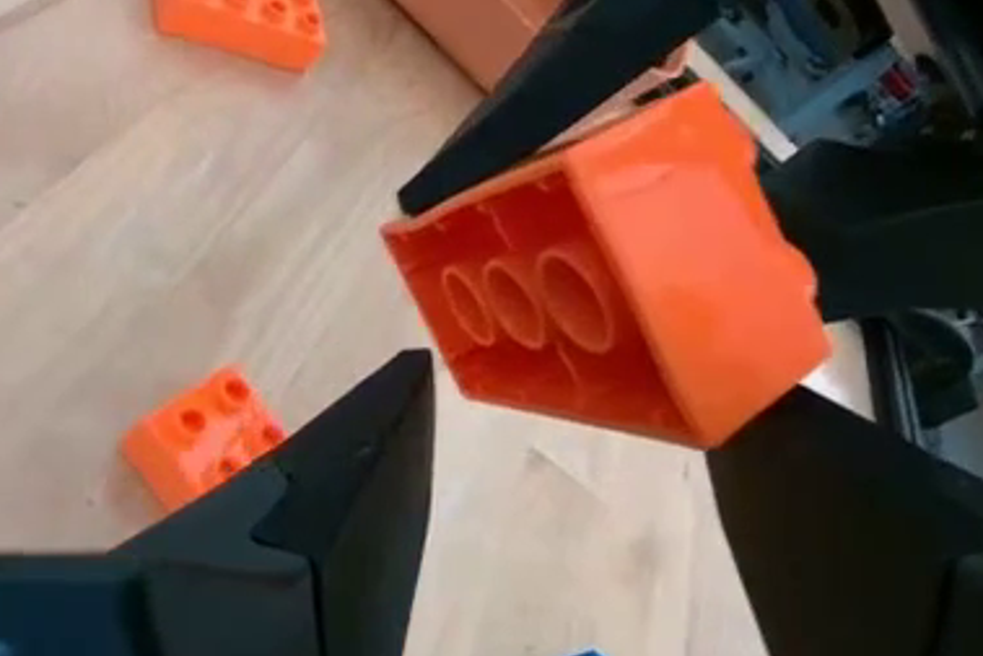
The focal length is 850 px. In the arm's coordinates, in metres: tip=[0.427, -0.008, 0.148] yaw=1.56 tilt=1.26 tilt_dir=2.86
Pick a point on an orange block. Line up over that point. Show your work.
Orange block: pixel (610, 281)
Spot straight below the gripper: (566, 382)
Offset right in the image ≈ -0.015 m (measured parallel to the ground, though from here the point appears right of the landing spot)
Offset up in the image ≈ -0.006 m (measured parallel to the ground, though from here the point appears above the landing spot)
Image right, in the arm's axes = (cos(yaw), sin(yaw)) = (cos(1.56), sin(1.56)) = (0.011, 1.000)
Image up, in the arm's axes = (-sin(yaw), cos(yaw)) = (-1.000, 0.011)
Move = offset right * image right + offset up * image up = -0.015 * (0.011, 1.000) + (-0.006) * (-1.000, 0.011) = (0.006, -0.015) m
Goal = tip + move = (0.427, -0.008) + (0.006, -0.015) = (0.433, -0.023) m
Distance to move = sqrt(0.006^2 + (-0.015)^2) = 0.016 m
Lined up to begin with (within 0.02 m)? 0.016 < 0.02, so yes
